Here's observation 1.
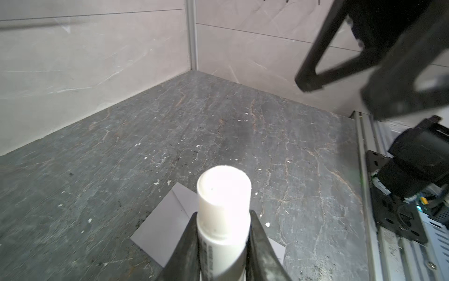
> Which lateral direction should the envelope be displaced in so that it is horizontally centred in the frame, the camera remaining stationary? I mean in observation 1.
right
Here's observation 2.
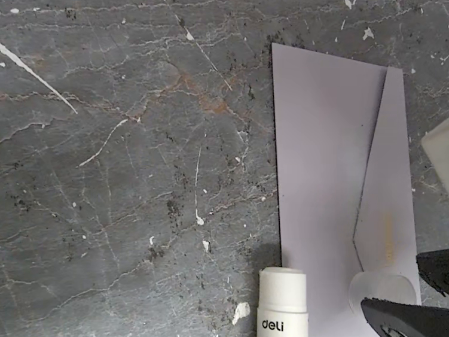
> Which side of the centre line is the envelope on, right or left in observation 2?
right
